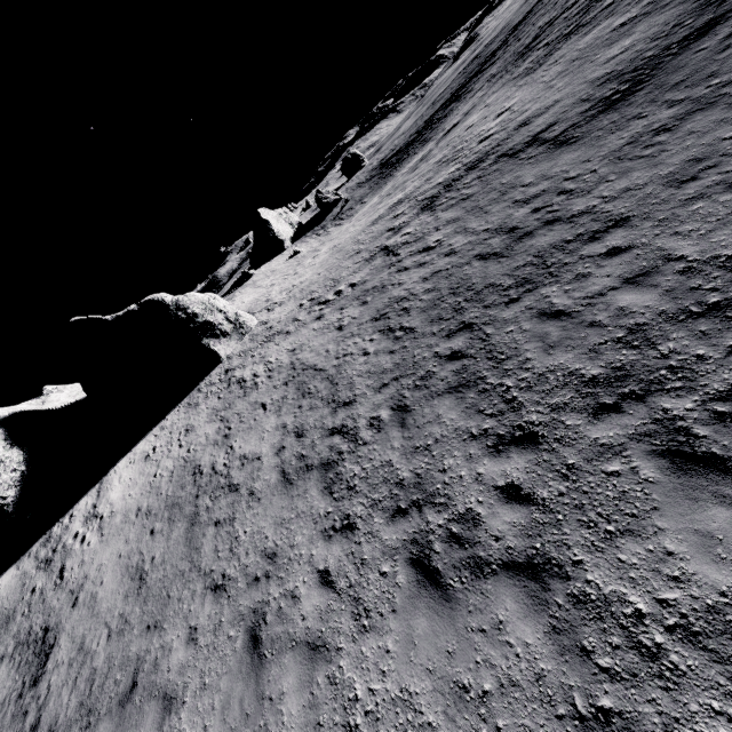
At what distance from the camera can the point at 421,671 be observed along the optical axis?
5.14 m

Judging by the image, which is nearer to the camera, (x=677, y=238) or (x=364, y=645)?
(x=364, y=645)

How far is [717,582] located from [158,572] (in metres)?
13.4

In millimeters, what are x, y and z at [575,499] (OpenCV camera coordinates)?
(3028, 1923, 5281)

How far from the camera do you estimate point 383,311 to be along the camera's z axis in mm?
14094

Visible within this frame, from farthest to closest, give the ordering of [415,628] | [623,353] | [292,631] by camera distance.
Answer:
[292,631] → [623,353] → [415,628]

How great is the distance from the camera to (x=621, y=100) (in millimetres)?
12078

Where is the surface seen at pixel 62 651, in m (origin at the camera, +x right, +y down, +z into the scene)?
(-9.59, 9.01, 11.55)

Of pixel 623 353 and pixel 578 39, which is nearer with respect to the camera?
pixel 623 353

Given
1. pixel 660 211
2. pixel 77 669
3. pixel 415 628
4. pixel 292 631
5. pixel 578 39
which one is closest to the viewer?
pixel 415 628

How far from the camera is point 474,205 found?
15.1m

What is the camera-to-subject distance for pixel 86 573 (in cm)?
1417

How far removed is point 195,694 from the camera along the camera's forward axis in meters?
7.46

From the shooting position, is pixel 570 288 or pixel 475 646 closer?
pixel 475 646

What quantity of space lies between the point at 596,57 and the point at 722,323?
1740 cm

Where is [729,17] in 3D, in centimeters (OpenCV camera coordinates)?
(1052, -1009, 1060)

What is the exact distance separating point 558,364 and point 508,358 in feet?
3.79

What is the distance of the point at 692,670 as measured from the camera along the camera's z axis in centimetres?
357

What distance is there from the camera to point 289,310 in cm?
2334

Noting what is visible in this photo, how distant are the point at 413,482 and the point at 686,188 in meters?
8.42

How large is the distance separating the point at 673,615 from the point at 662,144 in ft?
34.7

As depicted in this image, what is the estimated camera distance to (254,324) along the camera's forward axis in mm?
26281

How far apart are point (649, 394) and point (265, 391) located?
13737 mm
